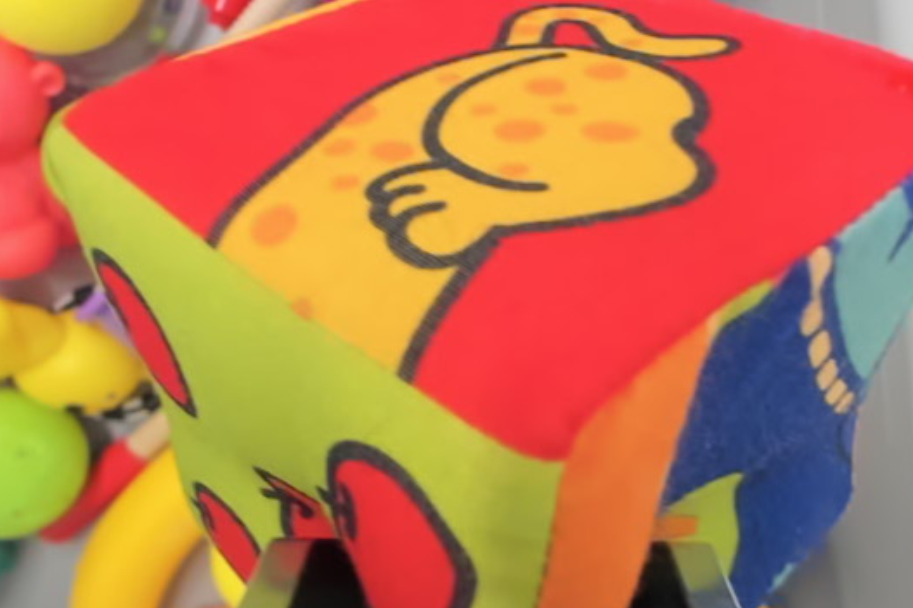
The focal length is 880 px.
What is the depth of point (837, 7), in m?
0.260
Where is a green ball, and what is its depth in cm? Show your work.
Pixel: (11, 454)
Edge pixels: (10, 390), (10, 537)
Apparent span = 537 - 390 = 147 px
Actual span ≈ 5.9 cm
Depth = focal length × actual span / apparent span = 880 × 5.9 / 147 = 35.3 cm
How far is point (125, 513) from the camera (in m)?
0.366
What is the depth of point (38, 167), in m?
0.326
